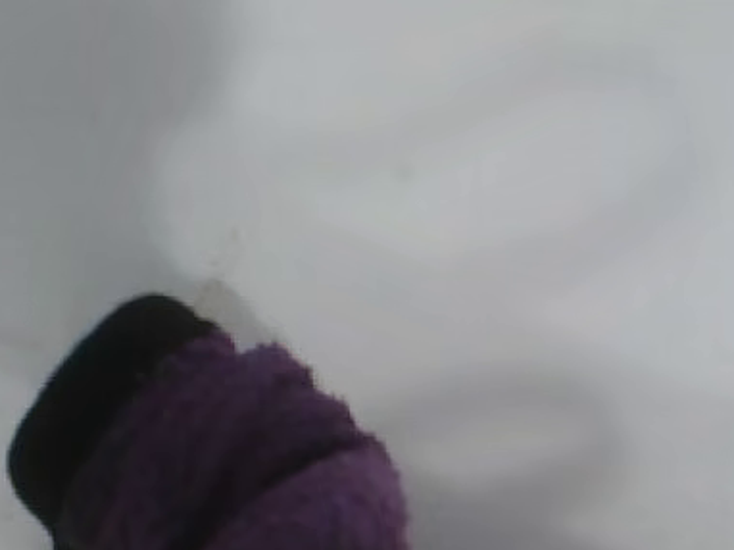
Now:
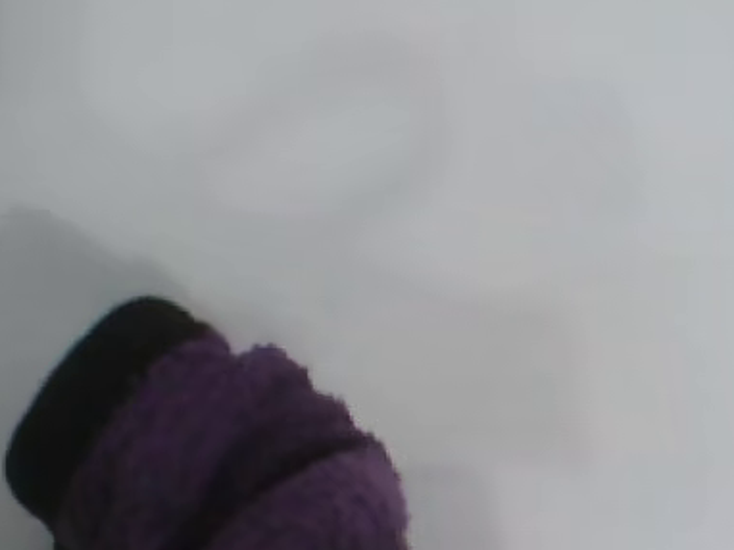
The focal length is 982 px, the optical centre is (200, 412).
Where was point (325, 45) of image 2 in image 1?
out of view
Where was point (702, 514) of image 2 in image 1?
out of view
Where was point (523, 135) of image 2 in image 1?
out of view
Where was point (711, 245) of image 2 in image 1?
out of view
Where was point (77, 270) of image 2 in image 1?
[111, 63]
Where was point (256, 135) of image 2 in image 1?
out of view
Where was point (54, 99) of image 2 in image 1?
out of view
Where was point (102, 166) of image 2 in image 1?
out of view
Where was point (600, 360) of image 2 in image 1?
out of view
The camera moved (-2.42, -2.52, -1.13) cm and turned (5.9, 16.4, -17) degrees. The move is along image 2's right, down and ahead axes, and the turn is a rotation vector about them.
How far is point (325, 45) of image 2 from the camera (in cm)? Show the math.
In image 1: out of view, so can't triangulate
Depth ≈ 17.6 cm
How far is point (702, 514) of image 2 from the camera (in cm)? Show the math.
In image 1: out of view, so can't triangulate
Depth ≈ 16.2 cm
